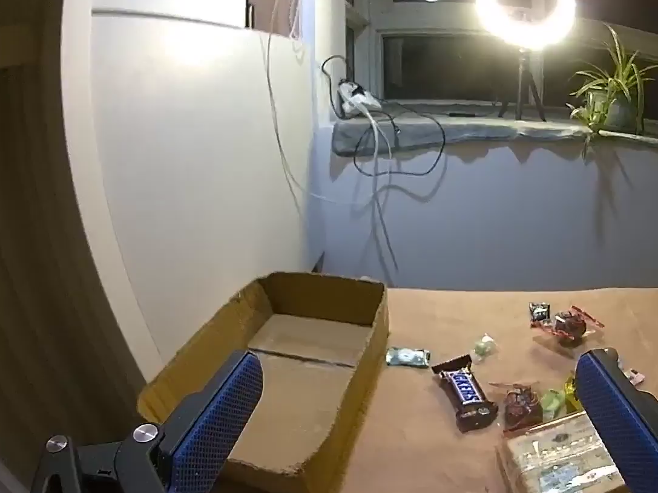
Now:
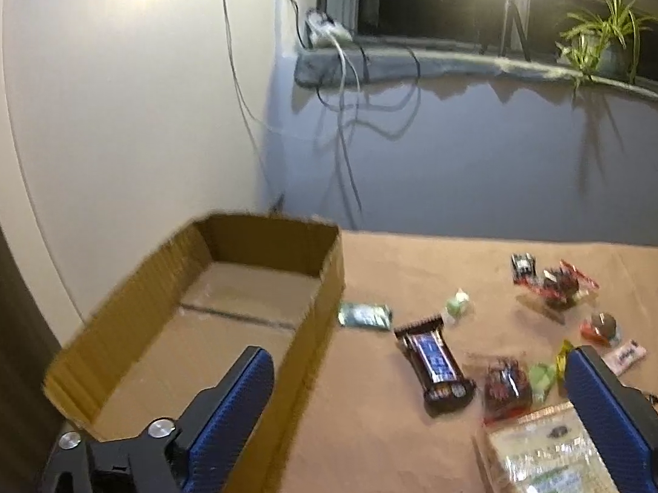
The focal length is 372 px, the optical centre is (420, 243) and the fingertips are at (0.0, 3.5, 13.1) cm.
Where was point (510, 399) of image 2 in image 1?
[524, 415]
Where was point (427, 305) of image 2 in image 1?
[459, 347]
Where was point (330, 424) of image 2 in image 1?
[380, 439]
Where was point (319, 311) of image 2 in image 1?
[371, 353]
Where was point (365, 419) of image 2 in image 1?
[408, 435]
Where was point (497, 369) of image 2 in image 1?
[514, 393]
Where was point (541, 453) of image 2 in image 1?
[547, 453]
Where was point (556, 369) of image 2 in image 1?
[565, 394]
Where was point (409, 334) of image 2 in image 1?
[444, 370]
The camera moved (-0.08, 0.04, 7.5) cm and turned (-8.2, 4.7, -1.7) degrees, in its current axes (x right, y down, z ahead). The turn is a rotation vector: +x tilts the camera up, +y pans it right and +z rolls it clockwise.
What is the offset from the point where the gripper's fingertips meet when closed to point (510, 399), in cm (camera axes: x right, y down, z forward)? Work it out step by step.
Match in image 1: (524, 415)
Lens distortion: too large to triangulate
Estimated depth ≈ 22.3 cm
Right of the camera ≈ 5.9 cm
Down from the camera ≈ 10.2 cm
From the fingertips = (right, down, depth) - fingertips = (5.9, 10.2, 22.3) - (0.0, 3.5, 13.1) = (5.9, 6.7, 9.2) cm
If I closed now, would that point be between the fingertips? no
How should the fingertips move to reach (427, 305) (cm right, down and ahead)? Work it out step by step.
Match in image 1: (459, 347)
Lens distortion: too large to triangulate
Estimated depth ≈ 34.0 cm
Right of the camera = (x - centre x) * depth / focal length = (427 - 420) * 34.0 / 372 = 0.6 cm
Down from the camera = (y - centre y) * depth / focal length = (305 - 243) * 34.0 / 372 = 5.7 cm
From the fingertips = (right, down, depth) - fingertips = (0.6, 5.7, 34.0) - (0.0, 3.5, 13.1) = (0.6, 2.2, 20.9) cm
If I closed now, would that point be between the fingertips? no
